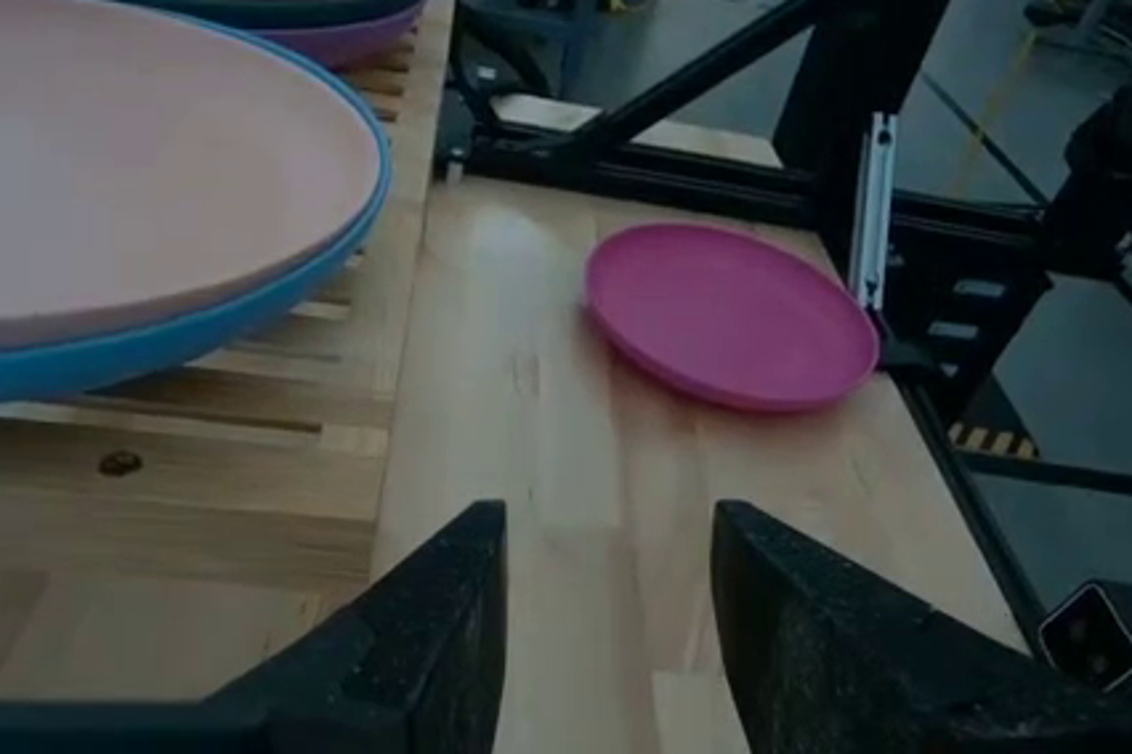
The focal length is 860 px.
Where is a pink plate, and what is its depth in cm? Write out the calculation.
Position in the image: (718, 311)
Endpoints: (587, 263), (866, 374)
Size in pixels = √((866 − 587)² + (374 − 263)²) = 300 px
True size ≈ 19.8 cm
Depth = focal length × true size ÷ size in pixels = 860 × 19.8 ÷ 300 = 56.8 cm
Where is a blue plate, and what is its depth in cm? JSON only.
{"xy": [70, 367], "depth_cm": 15.5}
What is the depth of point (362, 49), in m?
0.349
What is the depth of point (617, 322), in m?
0.558
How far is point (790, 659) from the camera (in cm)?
8.2
